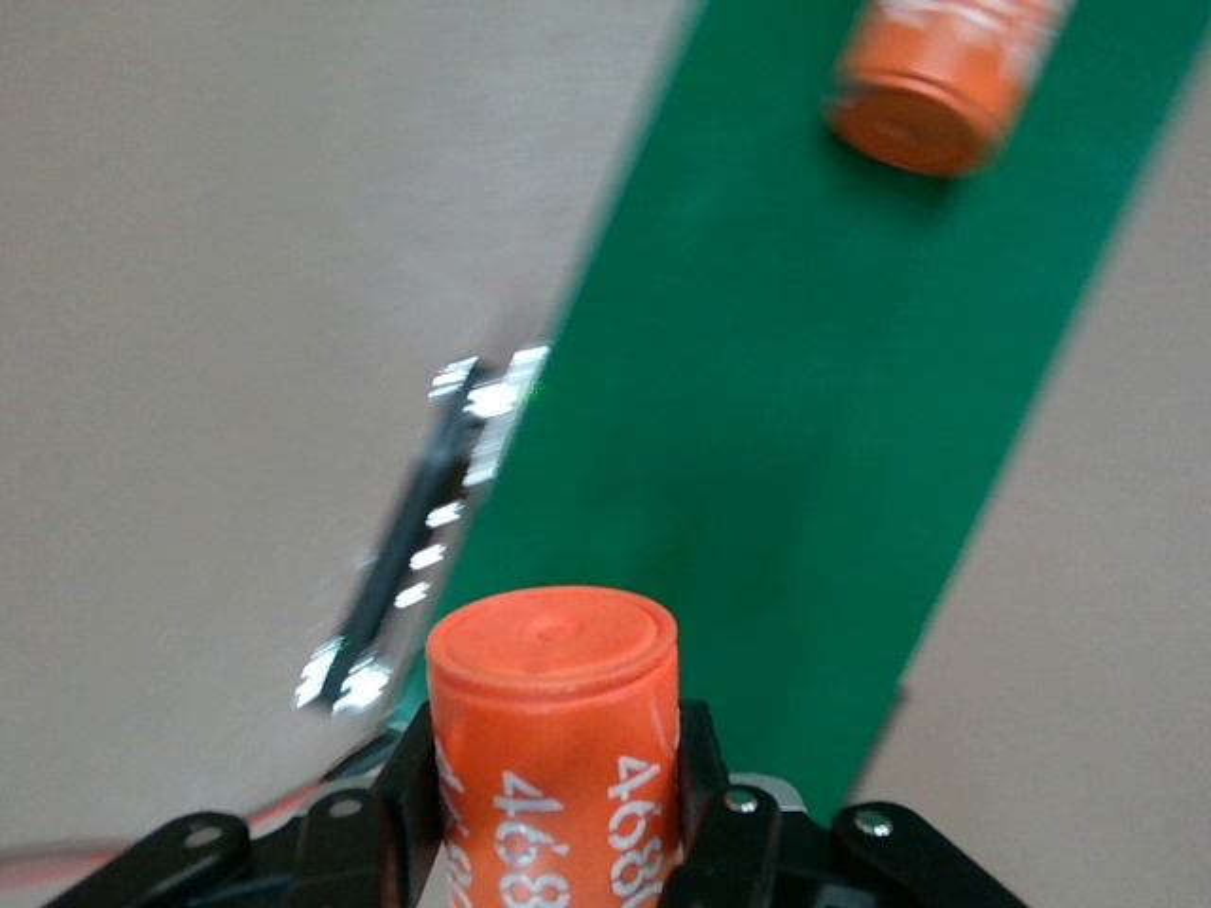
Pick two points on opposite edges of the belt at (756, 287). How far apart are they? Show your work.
Actual size ~ 14.0 cm
Edges: (610, 219), (1024, 413)
Apparent size = sqrt((1024 - 610)**2 + (413 - 219)**2) = 457 px
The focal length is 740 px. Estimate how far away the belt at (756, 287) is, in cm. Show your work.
Depth = focal length * actual size / apparent size = 740 * 14.0 / 457 = 22.7 cm
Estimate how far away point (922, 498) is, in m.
0.228
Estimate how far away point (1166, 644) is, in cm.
31.7
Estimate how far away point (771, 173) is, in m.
0.215
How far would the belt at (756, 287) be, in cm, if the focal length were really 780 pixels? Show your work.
Depth = focal length * actual size / apparent size = 780 * 14.0 / 457 = 23.9 cm
